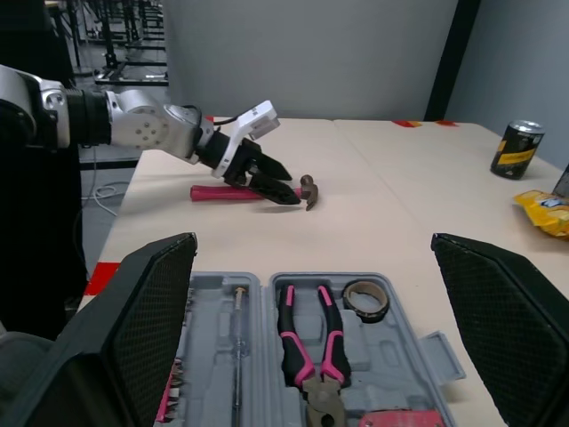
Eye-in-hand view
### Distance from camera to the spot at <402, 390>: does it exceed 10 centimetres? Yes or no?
Yes

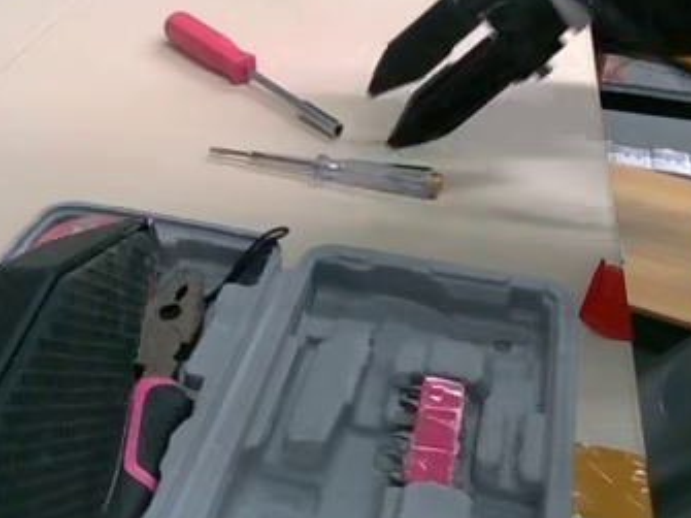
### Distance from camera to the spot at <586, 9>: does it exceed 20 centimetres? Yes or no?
Yes

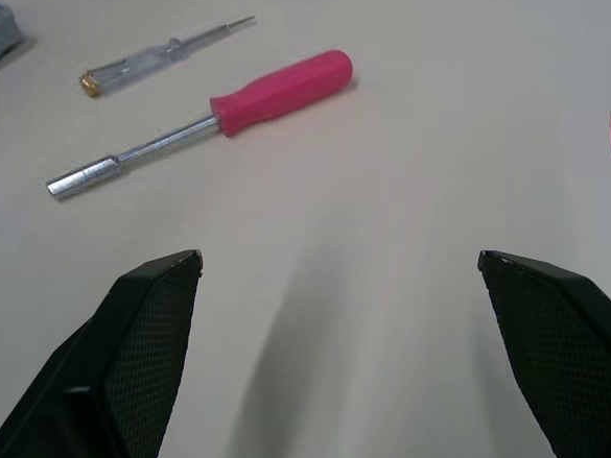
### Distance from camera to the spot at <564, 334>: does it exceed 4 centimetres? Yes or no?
Yes

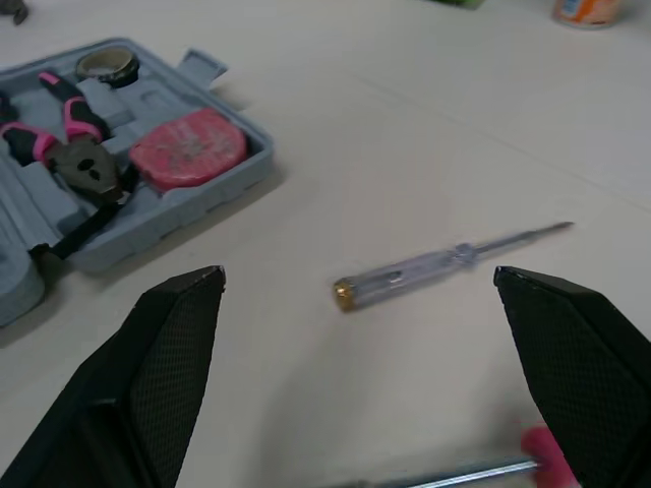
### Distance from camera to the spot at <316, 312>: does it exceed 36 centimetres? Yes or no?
No

